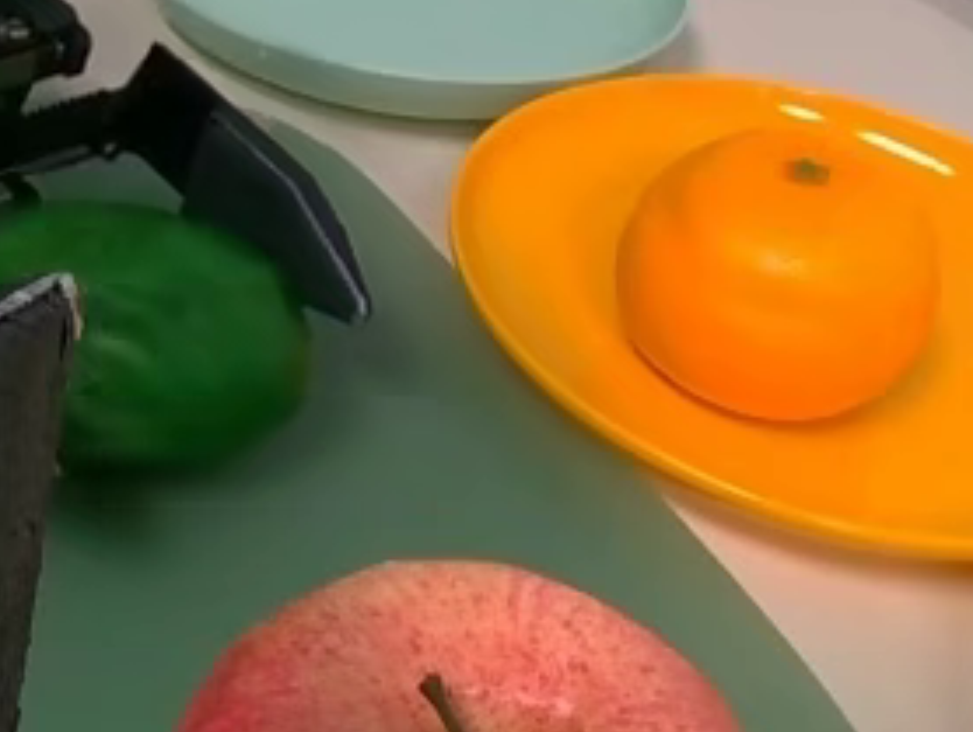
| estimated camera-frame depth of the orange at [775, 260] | 30.9 centimeters |
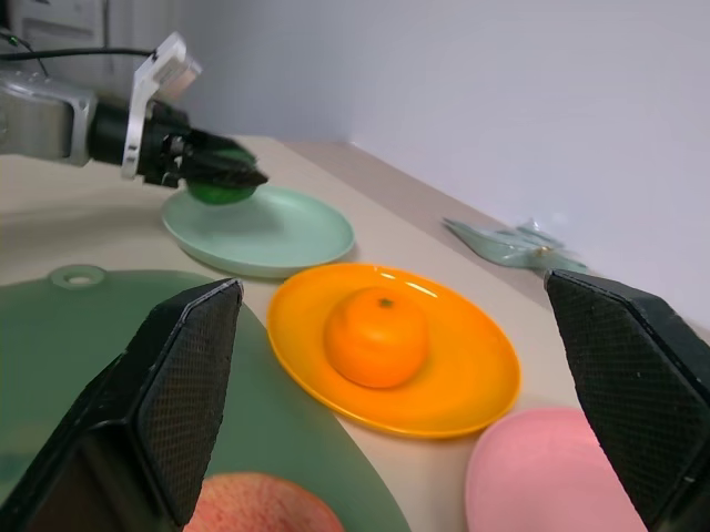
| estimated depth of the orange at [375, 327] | 30.6 centimeters |
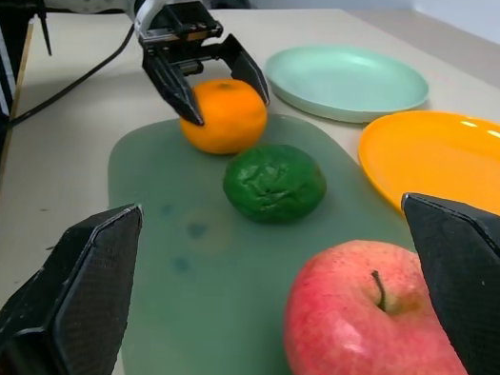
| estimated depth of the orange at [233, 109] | 30.6 centimeters |
